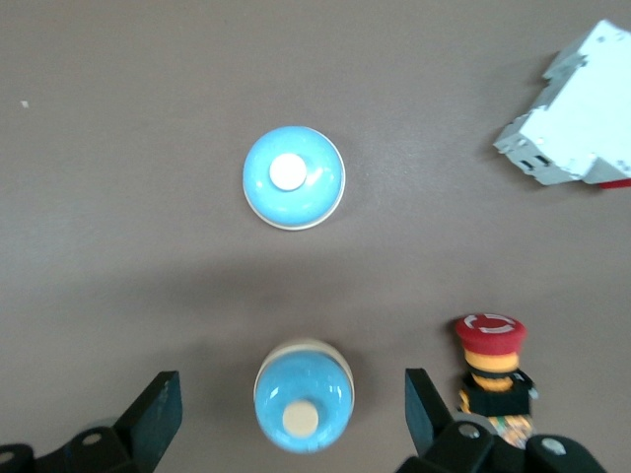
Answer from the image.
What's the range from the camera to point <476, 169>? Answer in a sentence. It's 9.5 inches away.
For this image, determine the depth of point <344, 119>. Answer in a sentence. I'd estimate 9.6 inches.
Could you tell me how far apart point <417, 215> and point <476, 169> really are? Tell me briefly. About 1.9 inches, straight-line.
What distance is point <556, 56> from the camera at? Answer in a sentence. Its depth is about 9.4 inches.
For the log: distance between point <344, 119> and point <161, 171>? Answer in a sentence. I'd say 4.9 inches.
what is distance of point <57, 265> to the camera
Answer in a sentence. That's 9.9 inches.
